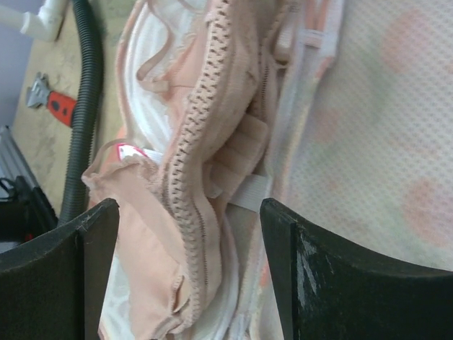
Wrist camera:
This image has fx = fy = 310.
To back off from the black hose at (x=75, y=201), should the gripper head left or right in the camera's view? Right
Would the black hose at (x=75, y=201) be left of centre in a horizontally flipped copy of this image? No
